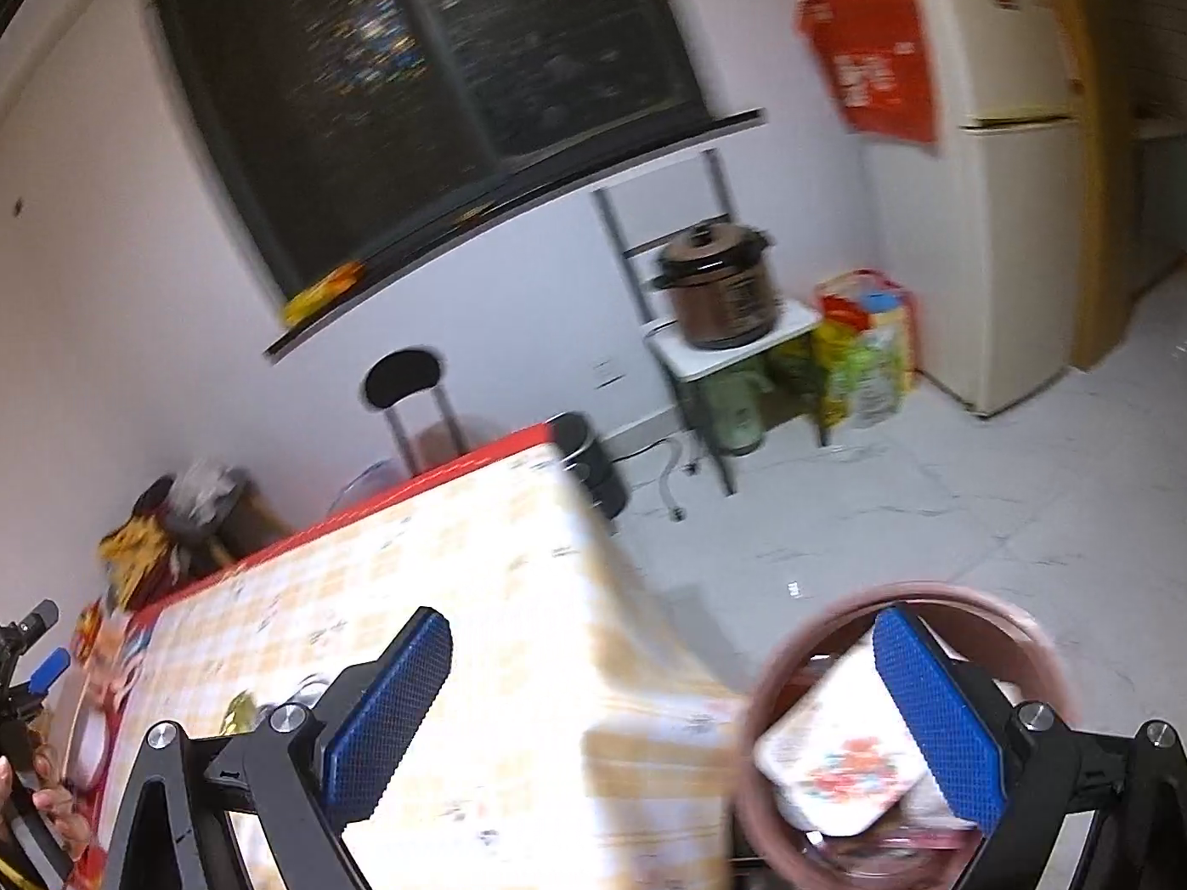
**Question:** Is the sign of range_to(the brown cooker seen at (720, 289)) minus range_to(the white floral packet seen at (839, 767)) positive or negative?
**Answer:** Positive.

**Question:** To blur out the part of the brown round bin seen at (773, 743) for privacy, which half of the image can stay sharp, left or right?
**Answer:** Left.

**Question:** Scanning the photo from the right edge inward, does the brown cooker seen at (720, 289) show up earlier than the black stool seen at (402, 376)?
**Answer:** Yes.

**Question:** If the goal is to get the white floral packet seen at (839, 767) nearer the photo's vertical midline, should I tap its right or left side?
**Answer:** Right.

**Question:** In a left-right mirrored copy of the photo, which side of the black stool seen at (402, 376) is the white floral packet seen at (839, 767) on, right or left?
**Answer:** Left.

